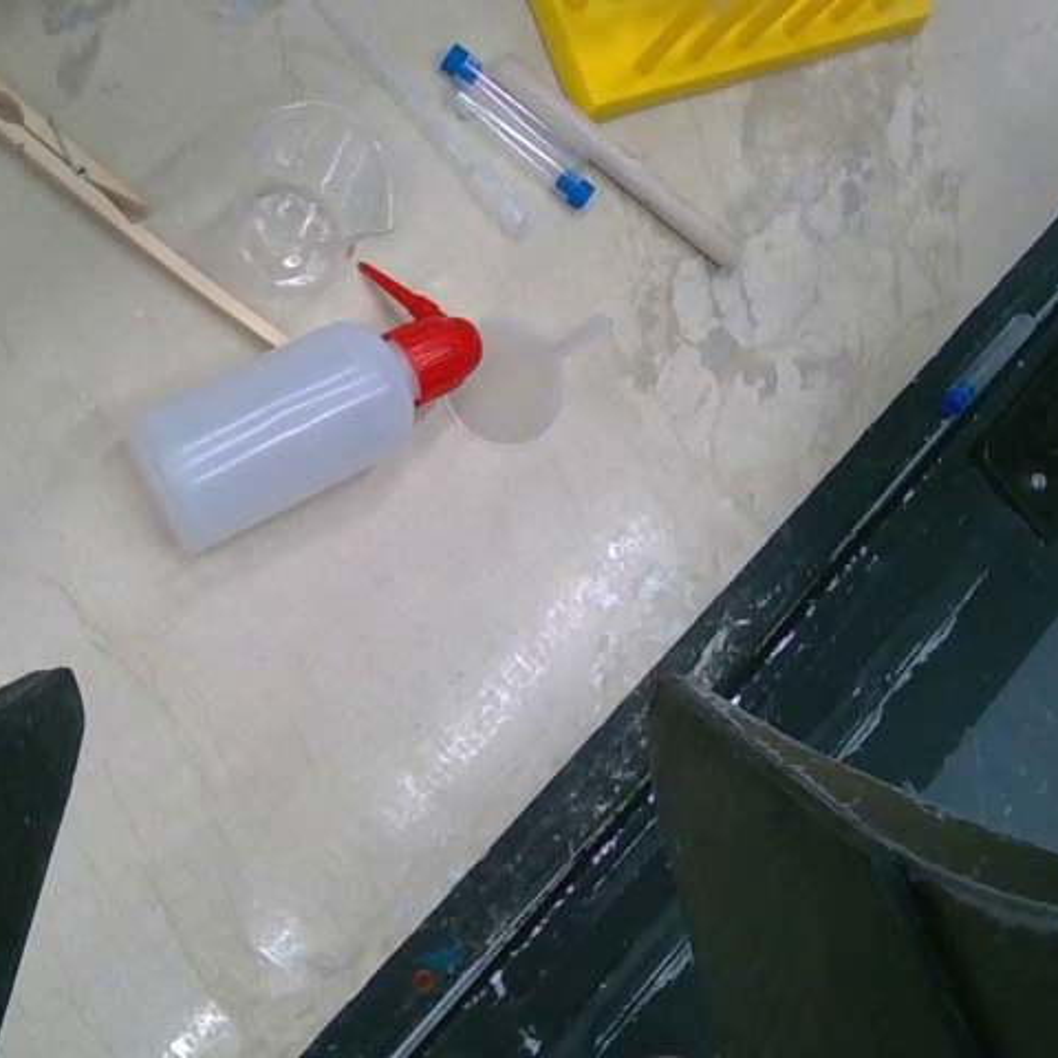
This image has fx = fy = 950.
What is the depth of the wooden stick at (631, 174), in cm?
47.0
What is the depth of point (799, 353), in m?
0.495
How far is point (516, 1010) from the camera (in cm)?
41.8
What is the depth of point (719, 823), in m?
0.112
